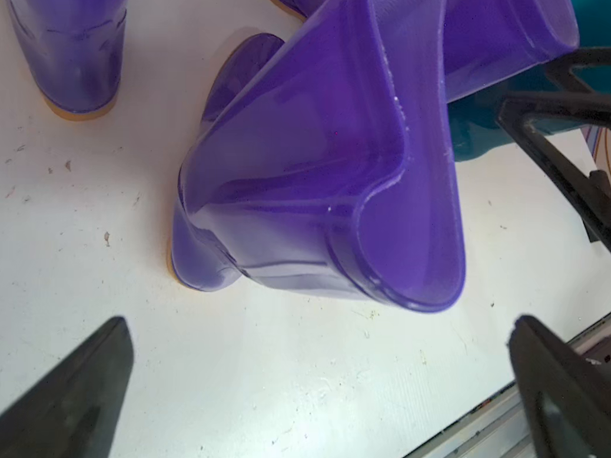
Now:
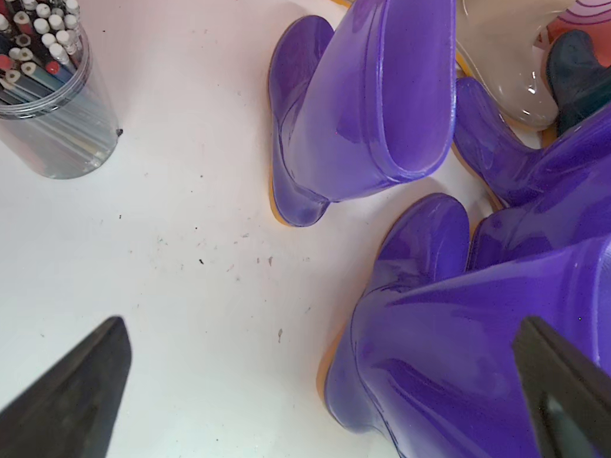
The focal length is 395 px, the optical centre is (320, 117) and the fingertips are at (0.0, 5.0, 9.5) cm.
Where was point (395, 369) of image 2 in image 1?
[228, 190]
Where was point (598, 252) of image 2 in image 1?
out of view
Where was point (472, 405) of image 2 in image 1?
[310, 172]
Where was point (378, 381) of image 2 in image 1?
[207, 213]
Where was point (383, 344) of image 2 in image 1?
[209, 177]
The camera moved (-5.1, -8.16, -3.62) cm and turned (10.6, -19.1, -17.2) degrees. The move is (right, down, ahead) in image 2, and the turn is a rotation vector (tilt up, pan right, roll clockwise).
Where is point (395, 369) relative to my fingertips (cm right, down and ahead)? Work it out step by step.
Match in image 1: (228, 190)
Lens distortion: small, but non-square pixels can throw off triangulation
Depth by eye ≈ 26.3 cm
Right of the camera ≈ 5.0 cm
Down from the camera ≈ 15.7 cm
From the fingertips = (right, down, depth) − fingertips = (5.0, 15.7, 26.3) − (0.0, 5.0, 9.5) = (5.0, 10.7, 16.8) cm
Is that point where the fingertips would close? no
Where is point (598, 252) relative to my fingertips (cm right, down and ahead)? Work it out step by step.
Match in image 1: out of view, so can't triangulate
Depth by eye ≈ 19.7 cm
Right of the camera ≈ 13.9 cm
Down from the camera ≈ 6.3 cm
From the fingertips = (right, down, depth) − fingertips = (13.9, 6.3, 19.7) − (0.0, 5.0, 9.5) = (13.9, 1.3, 10.2) cm
Is that point where the fingertips would close? no
